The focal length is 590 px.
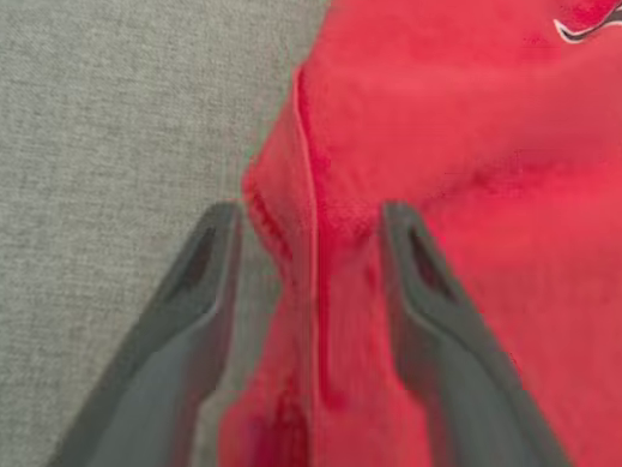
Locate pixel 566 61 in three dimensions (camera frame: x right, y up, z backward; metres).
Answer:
(0.072, 0.049, -0.164)

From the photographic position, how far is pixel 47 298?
13.1 centimetres

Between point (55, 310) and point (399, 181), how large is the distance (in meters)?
0.082

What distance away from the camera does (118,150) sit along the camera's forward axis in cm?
14.9

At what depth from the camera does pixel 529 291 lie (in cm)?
15.2

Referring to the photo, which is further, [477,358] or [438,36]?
[438,36]

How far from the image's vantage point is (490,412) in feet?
0.233

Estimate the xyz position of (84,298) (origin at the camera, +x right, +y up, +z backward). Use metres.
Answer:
(-0.052, -0.015, -0.133)

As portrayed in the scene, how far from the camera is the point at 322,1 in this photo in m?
0.193

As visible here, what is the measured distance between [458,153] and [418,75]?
22mm

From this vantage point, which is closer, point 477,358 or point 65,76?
point 477,358

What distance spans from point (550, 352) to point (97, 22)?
0.507ft

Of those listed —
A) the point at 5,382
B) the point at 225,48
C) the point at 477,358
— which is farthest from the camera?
the point at 225,48

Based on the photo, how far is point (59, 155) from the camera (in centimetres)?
14.5

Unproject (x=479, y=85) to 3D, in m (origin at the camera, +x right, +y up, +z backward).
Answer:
(0.043, 0.038, -0.148)

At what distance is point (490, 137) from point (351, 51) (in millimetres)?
41

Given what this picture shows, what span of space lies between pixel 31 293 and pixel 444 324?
94mm

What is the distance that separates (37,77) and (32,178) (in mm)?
32

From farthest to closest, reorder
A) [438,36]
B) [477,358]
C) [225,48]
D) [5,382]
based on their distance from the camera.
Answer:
1. [225,48]
2. [438,36]
3. [5,382]
4. [477,358]

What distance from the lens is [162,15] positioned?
17.3 centimetres

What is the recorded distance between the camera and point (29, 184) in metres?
0.140

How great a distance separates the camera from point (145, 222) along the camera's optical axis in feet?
0.471

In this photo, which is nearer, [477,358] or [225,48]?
[477,358]
